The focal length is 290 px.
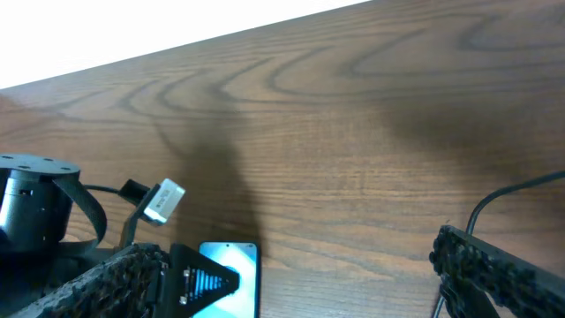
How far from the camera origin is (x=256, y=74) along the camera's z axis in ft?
1.377

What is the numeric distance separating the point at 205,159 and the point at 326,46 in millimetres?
229

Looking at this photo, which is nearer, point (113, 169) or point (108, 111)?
point (113, 169)

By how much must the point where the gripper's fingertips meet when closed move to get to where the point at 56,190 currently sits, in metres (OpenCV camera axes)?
(-0.170, -0.010, 0.121)

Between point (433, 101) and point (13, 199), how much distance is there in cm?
38.6

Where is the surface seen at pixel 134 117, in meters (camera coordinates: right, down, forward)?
(-0.250, -0.070, 0.491)

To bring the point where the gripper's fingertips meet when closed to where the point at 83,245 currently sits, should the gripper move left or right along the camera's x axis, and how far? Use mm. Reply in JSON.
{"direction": "left", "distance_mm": 171}

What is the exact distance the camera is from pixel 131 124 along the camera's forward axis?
1.603ft

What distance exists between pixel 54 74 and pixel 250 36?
0.494 metres

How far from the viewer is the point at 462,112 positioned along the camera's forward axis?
301 millimetres

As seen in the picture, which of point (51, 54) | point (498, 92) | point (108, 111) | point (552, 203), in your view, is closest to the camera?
point (552, 203)

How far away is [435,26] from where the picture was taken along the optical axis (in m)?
0.341

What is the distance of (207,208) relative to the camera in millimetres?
380

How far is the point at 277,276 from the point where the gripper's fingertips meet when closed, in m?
0.245

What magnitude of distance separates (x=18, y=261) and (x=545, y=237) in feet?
1.383

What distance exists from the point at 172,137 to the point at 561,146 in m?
0.463

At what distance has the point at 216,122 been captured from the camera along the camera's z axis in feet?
1.378

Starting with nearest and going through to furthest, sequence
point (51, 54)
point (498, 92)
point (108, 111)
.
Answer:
point (498, 92) < point (108, 111) < point (51, 54)

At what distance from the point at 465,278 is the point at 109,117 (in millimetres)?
577

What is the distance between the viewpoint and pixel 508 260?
69mm

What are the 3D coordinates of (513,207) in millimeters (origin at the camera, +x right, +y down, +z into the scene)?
(214, 45, 260)

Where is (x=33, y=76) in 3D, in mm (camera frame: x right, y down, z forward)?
(-560, -185, 646)

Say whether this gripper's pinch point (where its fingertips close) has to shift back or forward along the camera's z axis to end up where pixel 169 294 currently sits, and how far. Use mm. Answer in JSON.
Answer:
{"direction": "forward", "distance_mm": 135}

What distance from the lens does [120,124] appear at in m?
0.499

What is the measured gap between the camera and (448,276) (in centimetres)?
8.2

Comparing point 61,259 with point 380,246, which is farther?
point 380,246

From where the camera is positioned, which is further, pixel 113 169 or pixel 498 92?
pixel 113 169
